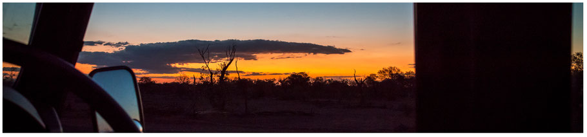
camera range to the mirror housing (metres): 1.62
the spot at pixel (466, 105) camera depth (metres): 1.53
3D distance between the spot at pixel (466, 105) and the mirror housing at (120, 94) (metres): 1.10
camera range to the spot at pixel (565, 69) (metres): 1.51
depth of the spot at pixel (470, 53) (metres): 1.53
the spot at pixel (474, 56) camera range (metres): 1.53
